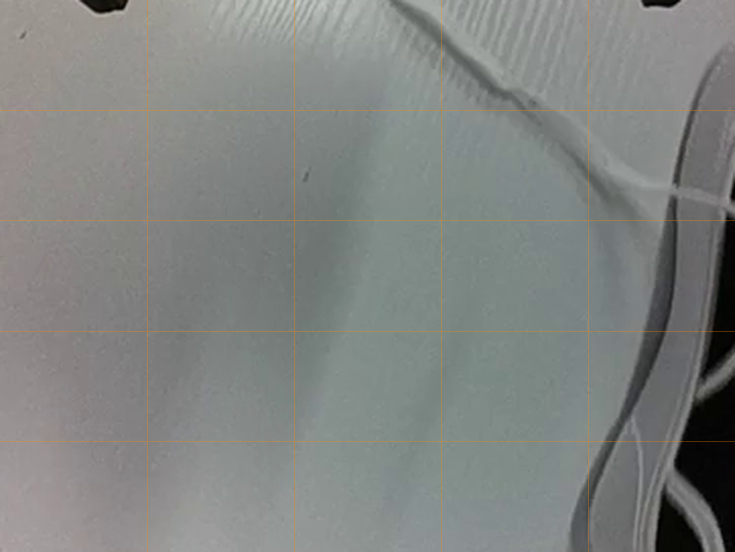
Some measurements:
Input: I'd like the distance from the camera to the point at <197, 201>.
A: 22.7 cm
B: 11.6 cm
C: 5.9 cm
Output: A: 22.7 cm
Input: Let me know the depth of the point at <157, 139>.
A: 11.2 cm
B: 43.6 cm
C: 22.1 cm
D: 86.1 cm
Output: C: 22.1 cm
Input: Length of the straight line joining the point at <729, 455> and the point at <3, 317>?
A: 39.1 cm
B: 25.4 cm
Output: B: 25.4 cm
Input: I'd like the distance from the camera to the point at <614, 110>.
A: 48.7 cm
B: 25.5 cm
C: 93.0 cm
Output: B: 25.5 cm
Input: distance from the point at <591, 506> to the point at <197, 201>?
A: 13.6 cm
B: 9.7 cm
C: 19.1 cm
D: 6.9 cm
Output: C: 19.1 cm
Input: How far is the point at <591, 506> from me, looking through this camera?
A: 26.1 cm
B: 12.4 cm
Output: A: 26.1 cm
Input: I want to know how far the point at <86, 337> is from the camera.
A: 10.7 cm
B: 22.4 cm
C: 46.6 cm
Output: B: 22.4 cm
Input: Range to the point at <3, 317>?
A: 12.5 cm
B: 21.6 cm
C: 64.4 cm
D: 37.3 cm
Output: B: 21.6 cm
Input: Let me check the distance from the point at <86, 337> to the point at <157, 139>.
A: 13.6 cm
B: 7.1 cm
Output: B: 7.1 cm
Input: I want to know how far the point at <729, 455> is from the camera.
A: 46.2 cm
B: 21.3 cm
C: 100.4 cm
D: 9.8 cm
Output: B: 21.3 cm
